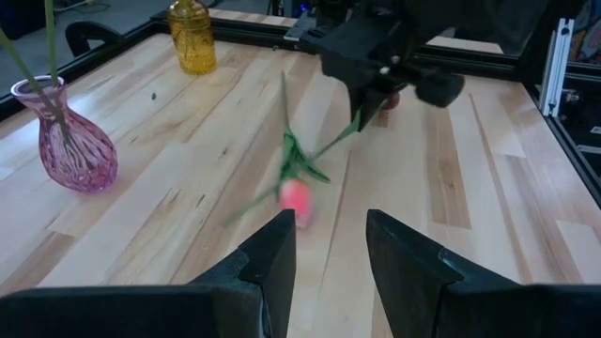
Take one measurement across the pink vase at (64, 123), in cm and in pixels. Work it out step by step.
Physical size: about 11.2 cm
Opposite edges: (43, 76), (94, 191)
Apparent size = sqrt((94 - 43)^2 + (191 - 76)^2) = 126 px
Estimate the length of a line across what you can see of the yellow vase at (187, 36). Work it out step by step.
Physical size: about 5.8 cm
Opposite edges: (174, 39), (211, 33)
Apparent size = sqrt((211 - 174)^2 + (39 - 33)^2) = 37 px
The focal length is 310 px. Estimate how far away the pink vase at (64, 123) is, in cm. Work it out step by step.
Distance = focal length * physical size / apparent size = 310 * 11.2 / 126 = 27.6 cm
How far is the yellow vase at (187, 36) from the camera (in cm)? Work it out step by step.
Distance = focal length * physical size / apparent size = 310 * 5.8 / 37 = 48.6 cm
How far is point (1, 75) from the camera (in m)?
2.22
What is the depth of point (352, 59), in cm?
25.7
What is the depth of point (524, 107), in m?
0.48
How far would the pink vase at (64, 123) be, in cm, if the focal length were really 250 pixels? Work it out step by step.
Distance = focal length * physical size / apparent size = 250 * 11.2 / 126 = 22.2 cm
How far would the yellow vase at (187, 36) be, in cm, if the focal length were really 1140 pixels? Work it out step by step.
Distance = focal length * physical size / apparent size = 1140 * 5.8 / 37 = 178.7 cm
